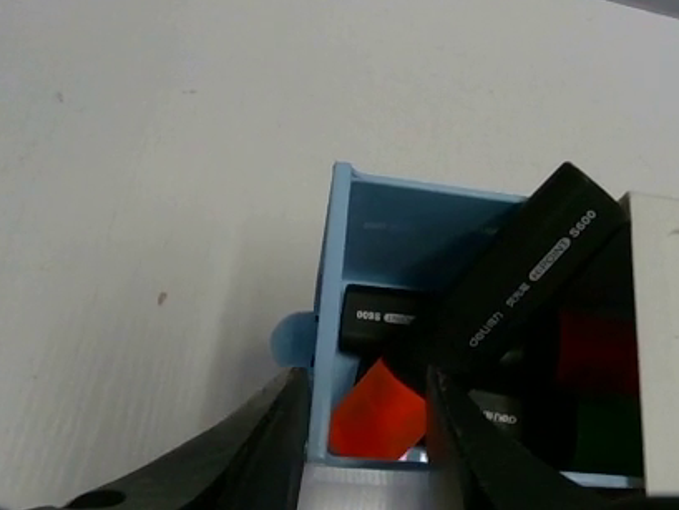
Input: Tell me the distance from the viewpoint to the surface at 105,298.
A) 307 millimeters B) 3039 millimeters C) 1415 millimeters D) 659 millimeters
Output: A
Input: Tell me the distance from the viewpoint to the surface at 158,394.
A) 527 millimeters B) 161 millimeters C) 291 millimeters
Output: C
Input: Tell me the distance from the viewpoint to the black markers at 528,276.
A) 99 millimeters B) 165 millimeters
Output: B
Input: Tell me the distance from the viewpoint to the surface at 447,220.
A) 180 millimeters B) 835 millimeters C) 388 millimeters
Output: A
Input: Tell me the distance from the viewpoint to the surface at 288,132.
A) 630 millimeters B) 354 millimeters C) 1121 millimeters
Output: B
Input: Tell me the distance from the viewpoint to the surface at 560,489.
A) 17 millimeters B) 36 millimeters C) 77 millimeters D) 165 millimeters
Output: C
